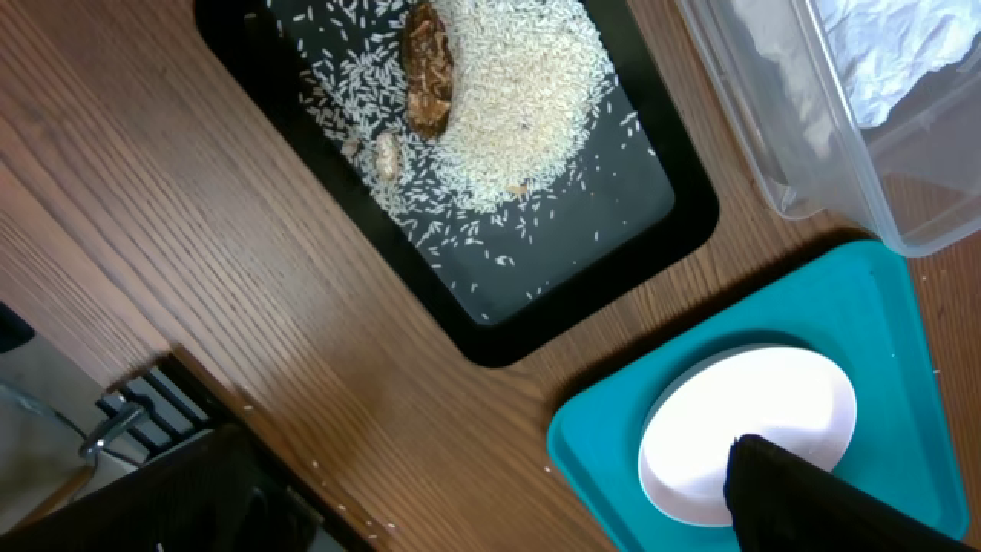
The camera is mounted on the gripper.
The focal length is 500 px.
How far in the gripper's pointing direction does the black tray at (649,207) lie beyond the fingertips? [inches] Something like 10 inches.
State the lateral offset of the black tray at (649,207) with respect to the gripper tips. [inches] 4 inches to the right to line up with the black tray at (649,207).
What's the distance between the gripper's fingertips and the round white plate at (771,391)? [inches] Estimated at 15 inches.
What's the along-axis gap between the gripper tips and the teal tray at (839,312)? [inches] I'd say 11 inches.
